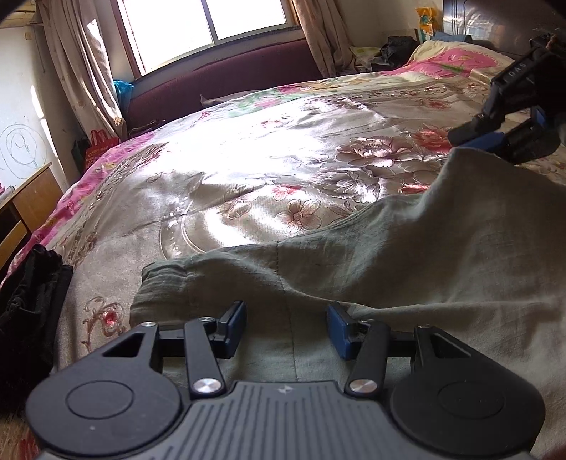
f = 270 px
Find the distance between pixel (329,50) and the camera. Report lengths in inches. Somewhere near 67.6 in.
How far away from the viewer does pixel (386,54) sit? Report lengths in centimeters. Depth: 131.1 cm.
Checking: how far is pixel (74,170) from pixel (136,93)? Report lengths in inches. Somewhere around 32.5 in.
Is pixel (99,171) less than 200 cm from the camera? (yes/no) Yes
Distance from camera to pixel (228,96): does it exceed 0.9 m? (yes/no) Yes
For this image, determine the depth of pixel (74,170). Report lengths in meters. It's roughly 1.699 m from the lens.
